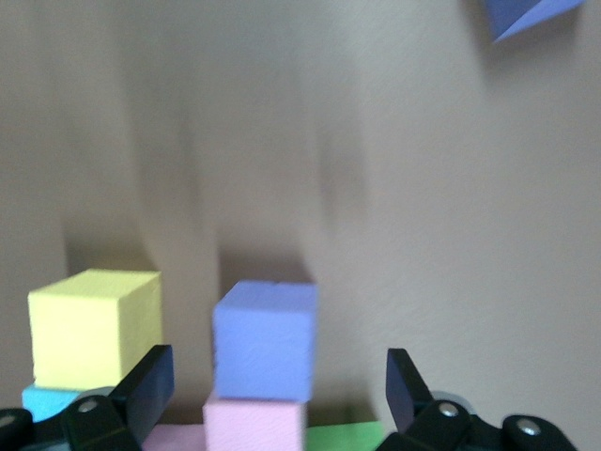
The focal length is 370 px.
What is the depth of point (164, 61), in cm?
25.8
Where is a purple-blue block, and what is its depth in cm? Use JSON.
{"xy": [264, 319], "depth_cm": 21.5}
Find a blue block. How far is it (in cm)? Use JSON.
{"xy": [44, 403], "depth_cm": 22.5}
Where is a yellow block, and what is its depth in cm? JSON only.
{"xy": [95, 319], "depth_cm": 22.3}
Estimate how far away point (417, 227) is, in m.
0.26
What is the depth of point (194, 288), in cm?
27.9
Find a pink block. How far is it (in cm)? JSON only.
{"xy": [249, 425], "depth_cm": 21.8}
